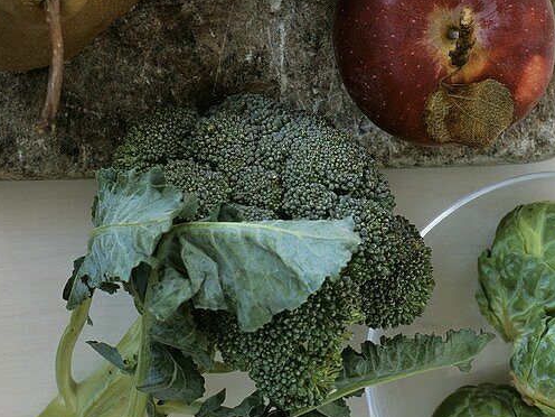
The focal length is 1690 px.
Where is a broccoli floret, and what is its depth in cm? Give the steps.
Pixel: (292, 187)
Edge pixels: (213, 108), (354, 325)
Apparent size = sqrt((354 - 213)^2 + (325 - 108)^2) = 259 px
Real size ≈ 8.7 cm
Distance from the camera = focal length * real size / apparent size = 1690 * 8.7 / 259 = 56.8 cm
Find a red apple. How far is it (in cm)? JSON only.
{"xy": [444, 37], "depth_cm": 57.2}
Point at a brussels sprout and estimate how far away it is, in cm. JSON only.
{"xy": [538, 267], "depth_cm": 59.1}
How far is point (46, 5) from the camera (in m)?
0.52
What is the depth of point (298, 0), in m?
0.61
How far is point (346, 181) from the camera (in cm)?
57.2
